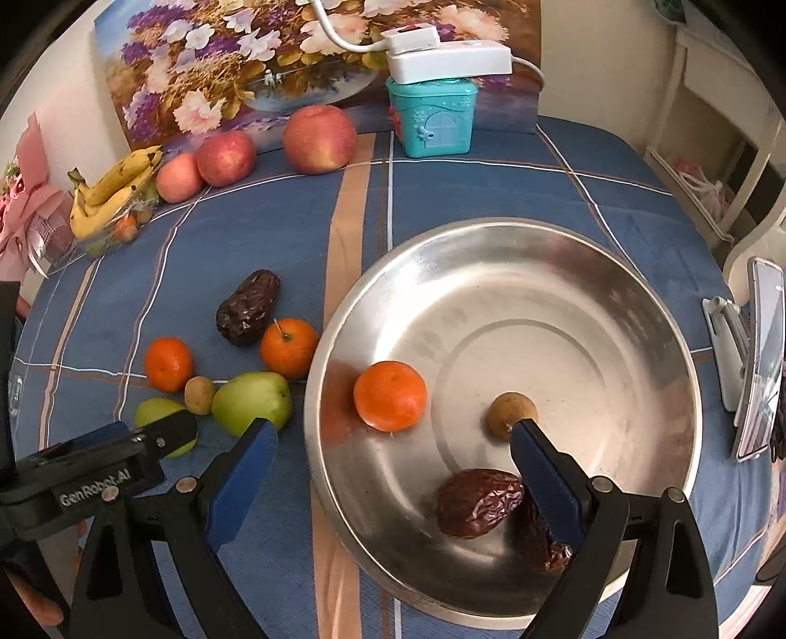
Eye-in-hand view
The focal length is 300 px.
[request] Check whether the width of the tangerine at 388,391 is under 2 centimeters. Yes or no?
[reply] no
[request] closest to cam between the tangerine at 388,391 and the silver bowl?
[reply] Of the silver bowl and the tangerine at 388,391, the one nearer the lens is the tangerine.
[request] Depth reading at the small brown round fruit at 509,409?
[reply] In this image, the depth of the small brown round fruit at 509,409 is roughly 13.7 centimeters.
